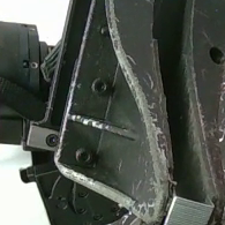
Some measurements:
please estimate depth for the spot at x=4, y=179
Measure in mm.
around 311 mm
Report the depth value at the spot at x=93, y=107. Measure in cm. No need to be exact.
around 20 cm
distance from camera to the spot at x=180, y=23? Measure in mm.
around 206 mm
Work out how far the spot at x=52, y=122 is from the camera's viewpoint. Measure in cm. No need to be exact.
around 21 cm
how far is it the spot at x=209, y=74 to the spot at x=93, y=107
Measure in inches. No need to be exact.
around 2 in
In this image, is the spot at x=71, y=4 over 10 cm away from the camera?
yes
